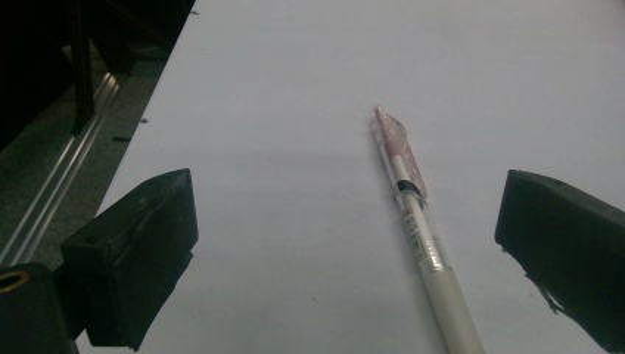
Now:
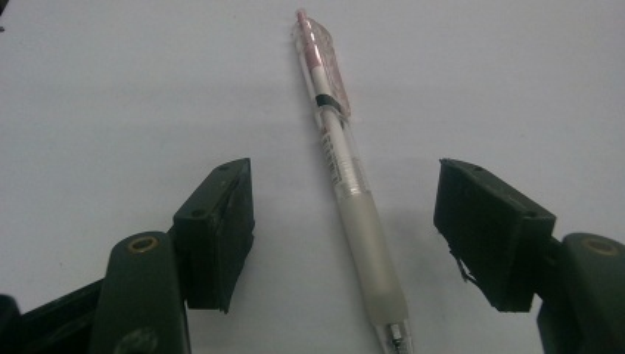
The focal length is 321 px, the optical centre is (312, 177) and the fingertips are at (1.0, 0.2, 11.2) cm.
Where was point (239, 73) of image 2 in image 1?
[327, 158]
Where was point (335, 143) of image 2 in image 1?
[418, 224]
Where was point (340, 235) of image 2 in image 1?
[425, 305]
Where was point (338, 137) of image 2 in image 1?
[420, 219]
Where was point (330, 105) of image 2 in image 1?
[410, 189]
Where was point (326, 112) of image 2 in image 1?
[407, 196]
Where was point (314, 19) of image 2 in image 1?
[390, 115]
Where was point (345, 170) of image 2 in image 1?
[429, 248]
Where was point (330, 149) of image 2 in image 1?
[414, 229]
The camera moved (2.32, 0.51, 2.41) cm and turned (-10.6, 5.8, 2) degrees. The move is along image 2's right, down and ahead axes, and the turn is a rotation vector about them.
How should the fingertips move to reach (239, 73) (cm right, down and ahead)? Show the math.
Same point in image 1: (327, 158)
Lens distortion: small
Without the rotation = (327, 158) rotated by (10.6, -5.8, -2) degrees = (293, 97)
Parallax in x = 293 - 239 = 54 px
Pixels from centre = 293 - 312 = -19 px
Depth = (focal length * move right - pixels from centre * move ahead) / parallax = (321 * 2.32 - (-19) * 2.41) / 54 = (744.72 - (-45.79)) / 54 = 790.51 / 54 = 14.6 cm
Right of the camera = (x - centre x) * depth / focal length = (239 - 312) * 14.6 / 321 = -3.3 cm
Down from the camera = (y - centre y) * depth / focal length = (73 - 177) * 14.6 / 321 = -4.7 cm
From the fingertips = (right, down, depth) - fingertips = (-3.3, -4.7, 14.6) - (1.0, 0.2, 11.2) = (-4.3, -4.9, 3.4) cm
Would the fingertips close on that exact spot? no
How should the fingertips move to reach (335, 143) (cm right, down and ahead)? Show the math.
Same point in image 1: (418, 224)
Lens distortion: small
Without the rotation = (418, 224) rotated by (10.6, -5.8, -2) degrees = (383, 161)
Parallax in x = 383 - 335 = 48 px
Pixels from centre = 383 - 312 = 71 px
Depth = (focal length * move right - pixels from centre * move ahead) / parallax = (321 * 2.32 - 71 * 2.41) / 48 = (744.72 - 171.11) / 48 = 573.61 / 48 = 12.0 cm
Right of the camera = (x - centre x) * depth / focal length = (335 - 312) * 12.0 / 321 = 0.9 cm
Down from the camera = (y - centre y) * depth / focal length = (143 - 177) * 12.0 / 321 = -1.3 cm
From the fingertips = (right, down, depth) - fingertips = (0.9, -1.3, 12.0) - (1.0, 0.2, 11.2) = (-0.1, -1.5, 0.8) cm
Would the fingertips close on that exact spot? maybe
